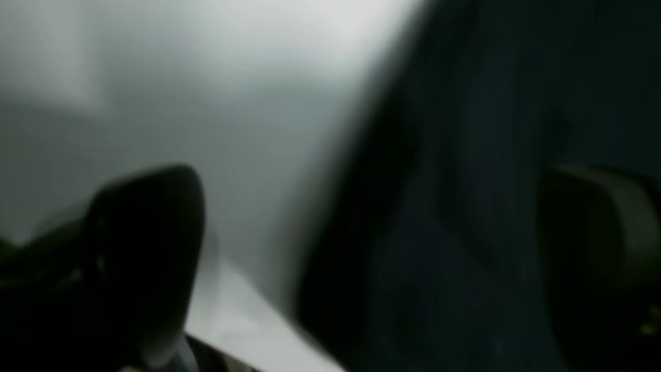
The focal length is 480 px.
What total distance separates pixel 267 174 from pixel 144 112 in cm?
4.4

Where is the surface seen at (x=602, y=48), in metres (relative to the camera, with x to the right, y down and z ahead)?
(0.104, -0.053, 0.176)

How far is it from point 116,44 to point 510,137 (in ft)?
0.450

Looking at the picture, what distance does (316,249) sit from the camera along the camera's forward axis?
0.163 m

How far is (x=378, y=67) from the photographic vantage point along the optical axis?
0.551 feet

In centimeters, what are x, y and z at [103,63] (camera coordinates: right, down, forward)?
(-7.2, -3.9, 16.2)

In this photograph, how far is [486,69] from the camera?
0.171 metres

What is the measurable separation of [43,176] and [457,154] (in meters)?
0.136

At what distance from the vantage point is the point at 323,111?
16.6 centimetres

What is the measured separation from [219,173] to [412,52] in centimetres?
7.9

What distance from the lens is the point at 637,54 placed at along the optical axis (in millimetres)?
177

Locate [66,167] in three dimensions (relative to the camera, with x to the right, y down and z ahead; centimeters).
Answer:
(-8.3, -0.6, 16.0)

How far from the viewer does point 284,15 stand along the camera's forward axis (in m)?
0.166

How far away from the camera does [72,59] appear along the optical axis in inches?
6.35

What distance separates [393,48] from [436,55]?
16 mm

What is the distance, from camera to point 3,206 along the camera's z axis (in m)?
0.158

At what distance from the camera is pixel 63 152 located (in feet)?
0.526
